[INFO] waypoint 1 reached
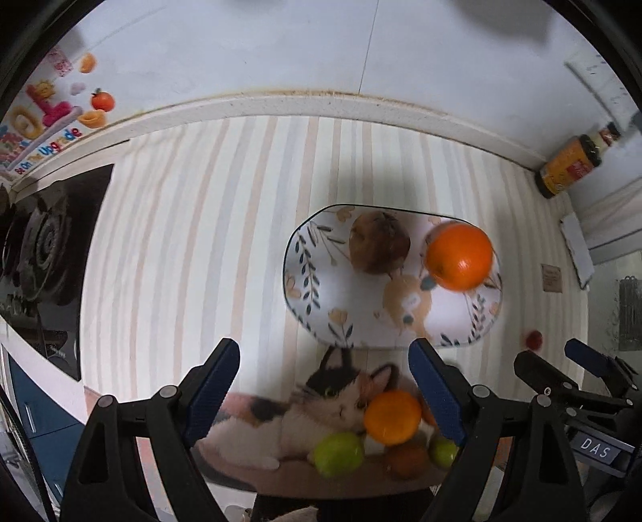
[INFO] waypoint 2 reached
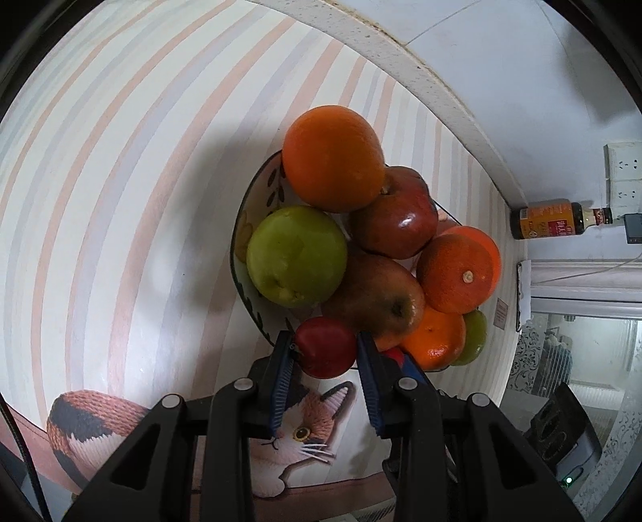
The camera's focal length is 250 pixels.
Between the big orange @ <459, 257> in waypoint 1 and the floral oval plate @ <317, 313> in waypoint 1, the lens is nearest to the big orange.
